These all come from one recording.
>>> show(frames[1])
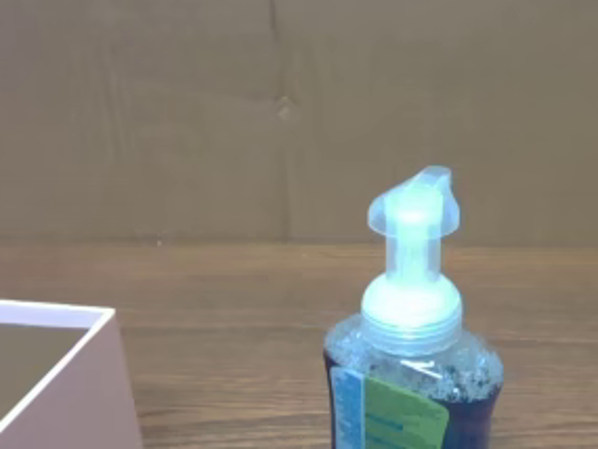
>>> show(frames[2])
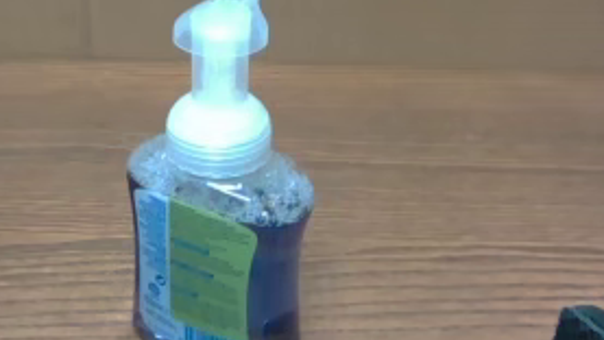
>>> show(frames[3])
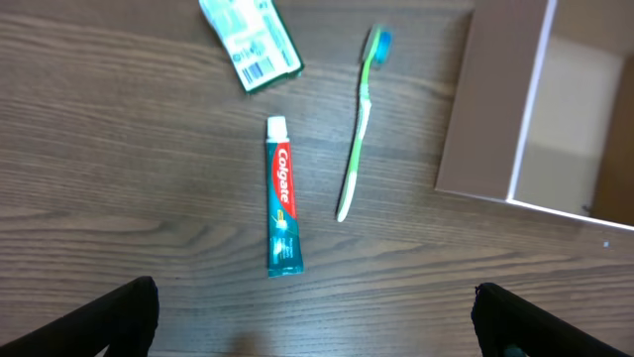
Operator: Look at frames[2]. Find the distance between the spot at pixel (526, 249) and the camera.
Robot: 43.3 centimeters
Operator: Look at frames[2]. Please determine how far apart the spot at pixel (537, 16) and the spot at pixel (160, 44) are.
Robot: 32.9 centimeters
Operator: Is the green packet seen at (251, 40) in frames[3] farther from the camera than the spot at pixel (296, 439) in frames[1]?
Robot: no
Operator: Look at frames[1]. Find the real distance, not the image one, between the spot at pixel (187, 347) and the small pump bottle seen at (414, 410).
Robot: 25.0 centimeters
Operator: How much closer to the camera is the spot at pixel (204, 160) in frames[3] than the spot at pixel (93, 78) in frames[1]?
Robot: 32.5 centimeters
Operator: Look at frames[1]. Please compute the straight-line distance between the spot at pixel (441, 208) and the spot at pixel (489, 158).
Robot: 34.7 centimeters
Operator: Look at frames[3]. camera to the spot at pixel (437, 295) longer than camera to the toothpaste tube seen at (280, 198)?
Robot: yes
